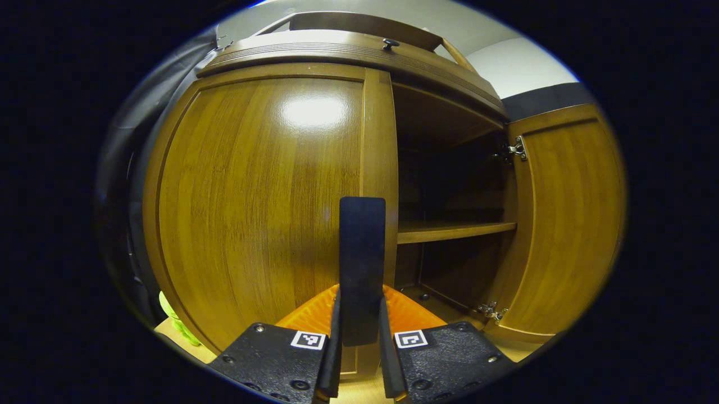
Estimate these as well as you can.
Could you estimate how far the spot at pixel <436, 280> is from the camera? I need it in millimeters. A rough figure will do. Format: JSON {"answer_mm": 488}
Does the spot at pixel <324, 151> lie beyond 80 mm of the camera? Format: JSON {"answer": true}
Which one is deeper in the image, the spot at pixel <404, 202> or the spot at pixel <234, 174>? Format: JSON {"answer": "spot at pixel <404, 202>"}
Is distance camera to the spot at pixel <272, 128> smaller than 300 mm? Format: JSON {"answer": true}
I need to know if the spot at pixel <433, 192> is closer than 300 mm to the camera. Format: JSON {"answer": false}
